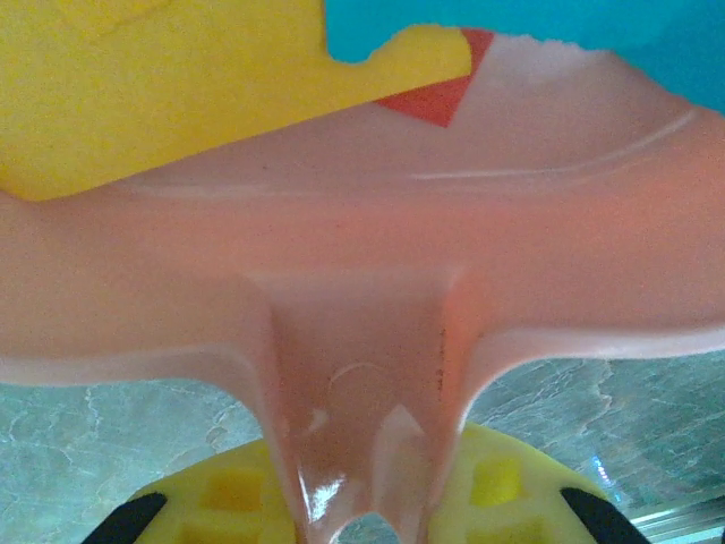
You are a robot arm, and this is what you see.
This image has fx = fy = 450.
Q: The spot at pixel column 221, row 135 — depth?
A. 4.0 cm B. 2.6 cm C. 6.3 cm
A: C
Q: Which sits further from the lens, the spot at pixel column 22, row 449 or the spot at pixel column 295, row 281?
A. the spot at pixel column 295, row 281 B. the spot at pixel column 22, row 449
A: B
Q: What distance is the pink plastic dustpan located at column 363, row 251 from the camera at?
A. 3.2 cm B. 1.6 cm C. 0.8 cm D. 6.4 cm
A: D
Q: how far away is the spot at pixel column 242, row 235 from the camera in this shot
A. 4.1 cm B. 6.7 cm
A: B
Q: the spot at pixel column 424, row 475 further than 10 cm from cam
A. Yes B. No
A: B
